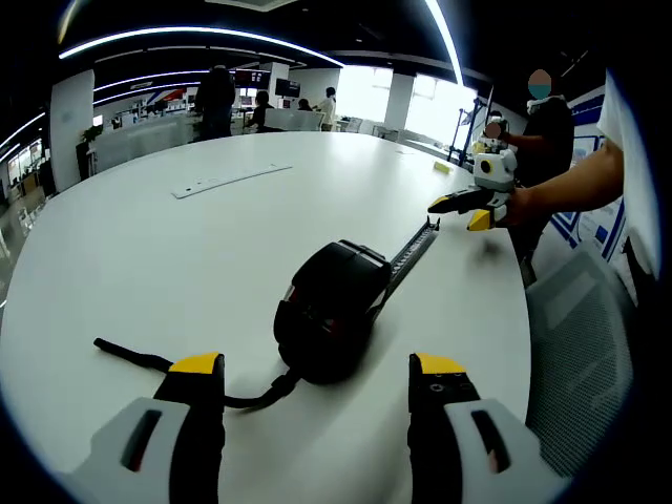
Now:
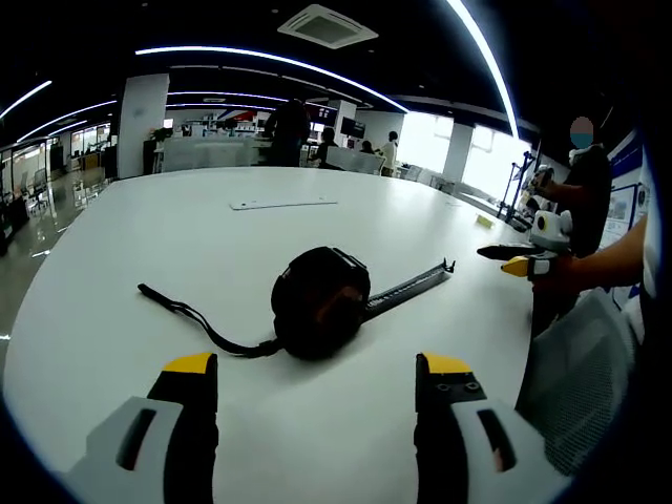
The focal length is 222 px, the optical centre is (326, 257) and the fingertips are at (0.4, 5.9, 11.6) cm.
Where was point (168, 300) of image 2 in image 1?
[134, 354]
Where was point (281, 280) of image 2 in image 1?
[284, 304]
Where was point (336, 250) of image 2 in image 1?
[345, 243]
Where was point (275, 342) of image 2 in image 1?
[289, 375]
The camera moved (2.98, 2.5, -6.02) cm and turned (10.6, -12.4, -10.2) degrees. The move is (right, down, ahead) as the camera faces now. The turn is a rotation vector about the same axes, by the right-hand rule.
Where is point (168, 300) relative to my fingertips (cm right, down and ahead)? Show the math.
In image 1: (134, 354)
Lens distortion: too large to triangulate
Estimated depth ≈ 18.5 cm
Right of the camera ≈ -16.5 cm
Down from the camera ≈ 4.5 cm
From the fingertips = (right, down, depth) - fingertips = (-16.5, 4.5, 18.5) - (0.4, 5.9, 11.6) = (-16.9, -1.4, 6.9) cm
Would the fingertips close on that exact spot? no
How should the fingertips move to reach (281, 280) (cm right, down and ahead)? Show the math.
In image 1: (284, 304)
Lens distortion: small
With the camera's turn undone = (284, 304) rotated by (-10.6, 12.4, 10.2) degrees = (320, 343)
Shift in y = 343 - 280 = 63 px
Pixels from centre = 343 - 257 = 86 px
Depth = (focal length * move down - pixels from centre * move ahead) / shift = (222 * 2.5 - 86 * (-6.02)) / 63 = (555 - (-517.72)) / 63 = 1072.72 / 63 = 17.0 cm
Right of the camera = (x - centre x) * depth / focal length = (281 - 326) * 17.0 / 222 = -3.4 cm
Down from the camera = (y - centre y) * depth / focal length = (280 - 257) * 17.0 / 222 = 1.8 cm
From the fingertips = (right, down, depth) - fingertips = (-3.4, 1.8, 17.0) - (0.4, 5.9, 11.6) = (-3.8, -4.1, 5.4) cm
Would the fingertips close on that exact spot? no
